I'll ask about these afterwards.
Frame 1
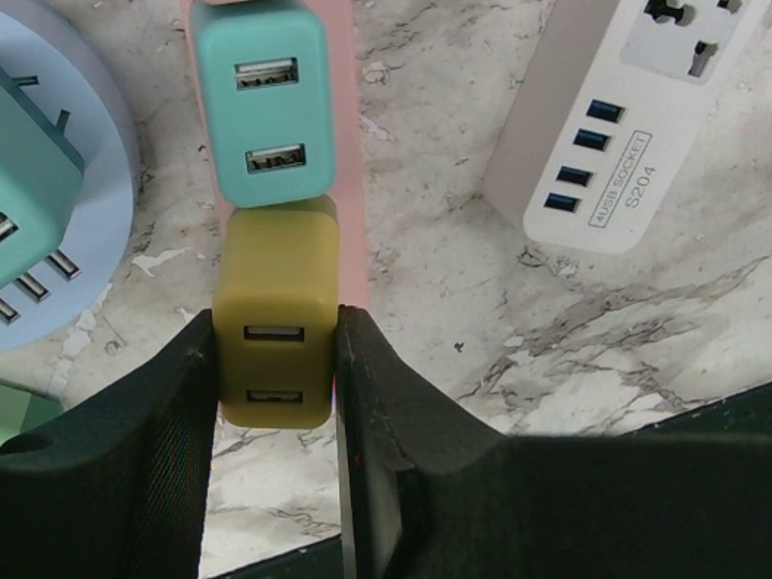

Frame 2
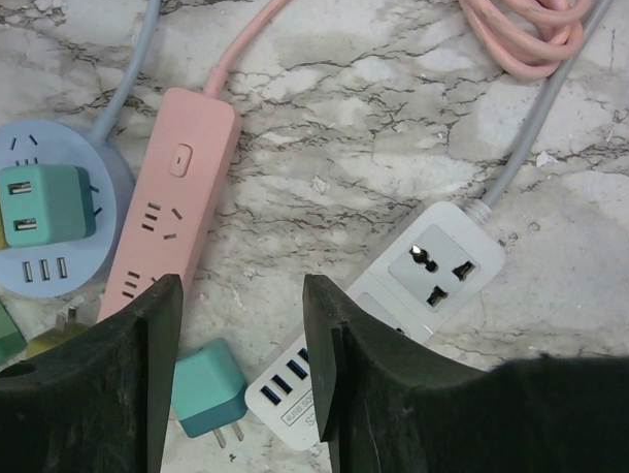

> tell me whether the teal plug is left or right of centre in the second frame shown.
left
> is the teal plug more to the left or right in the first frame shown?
left
